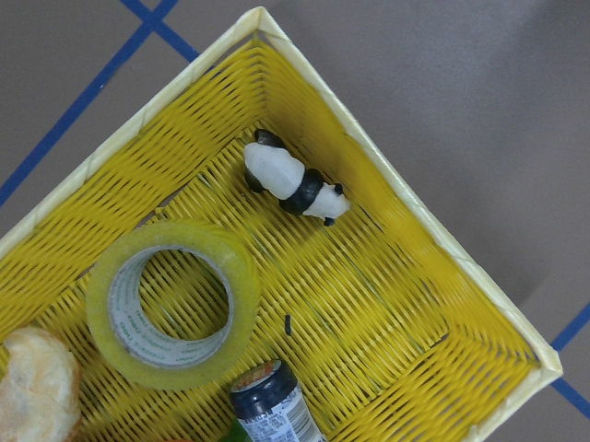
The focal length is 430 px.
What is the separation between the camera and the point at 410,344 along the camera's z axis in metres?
0.323

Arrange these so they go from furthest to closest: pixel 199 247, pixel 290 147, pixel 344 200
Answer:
1. pixel 290 147
2. pixel 344 200
3. pixel 199 247

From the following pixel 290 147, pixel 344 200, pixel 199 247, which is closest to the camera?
pixel 199 247

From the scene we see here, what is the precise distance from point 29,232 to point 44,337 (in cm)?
8.6

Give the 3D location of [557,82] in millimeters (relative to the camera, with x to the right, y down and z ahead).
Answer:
(201, -106, 326)

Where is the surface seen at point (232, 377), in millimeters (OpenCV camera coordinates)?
(-48, 122, 328)

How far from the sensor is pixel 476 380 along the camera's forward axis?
0.924 ft

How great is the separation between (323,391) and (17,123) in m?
0.313

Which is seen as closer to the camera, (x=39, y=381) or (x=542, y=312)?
(x=39, y=381)

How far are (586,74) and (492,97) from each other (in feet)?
0.246

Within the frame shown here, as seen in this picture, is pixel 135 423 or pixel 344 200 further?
pixel 135 423

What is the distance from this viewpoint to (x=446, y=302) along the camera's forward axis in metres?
0.308

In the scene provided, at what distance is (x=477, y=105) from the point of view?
0.326 meters

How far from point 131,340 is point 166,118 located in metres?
0.150

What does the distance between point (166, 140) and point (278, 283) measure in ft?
0.434

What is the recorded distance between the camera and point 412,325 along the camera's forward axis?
322mm

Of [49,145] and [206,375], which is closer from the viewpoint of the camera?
[206,375]

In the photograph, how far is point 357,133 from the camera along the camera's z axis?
0.854 feet

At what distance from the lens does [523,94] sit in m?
0.326

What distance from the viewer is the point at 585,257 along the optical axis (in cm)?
33.2

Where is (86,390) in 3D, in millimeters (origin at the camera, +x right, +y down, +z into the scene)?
(-162, 133, 328)

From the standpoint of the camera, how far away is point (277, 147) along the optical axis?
0.285 m

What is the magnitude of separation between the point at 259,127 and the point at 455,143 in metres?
0.151
